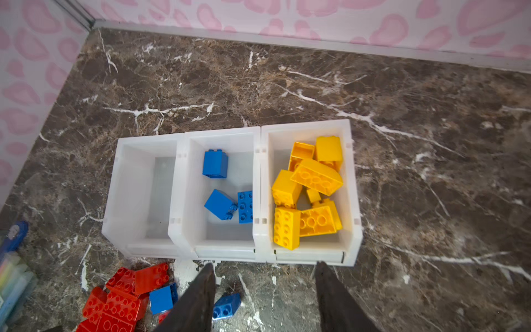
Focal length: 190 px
Prompt: Camera frame question: should the TCP go up or down to point at the blue brick at (163, 298)? Answer in a sentence.
Response: Shift down, then it points at the blue brick at (163, 298).

Prompt: How far must the arm move sideways so the gripper is aligned with the blue lego at (216, 159)? Answer in a sentence.
Response: It's 81 millimetres to the left.

Prompt: How big is the sideways gap from the hand to the blue brick at (163, 298), and which way? Tell me briefly.
Response: From here, 164 millimetres to the left.

Prompt: Tell me the distance from the viewpoint to the blue brick at (163, 298). Answer in a sentence.
Response: The camera is 302 millimetres from the blue brick at (163, 298).

Prompt: What side-to-side motion aligns the claw with the yellow brick at (286, 239)? Tell me briefly.
Response: Probably 30 millimetres to the right.

Prompt: From this vantage point, how far off is the yellow brick at (286, 239)? Tell me briefly.
Response: Around 253 millimetres.

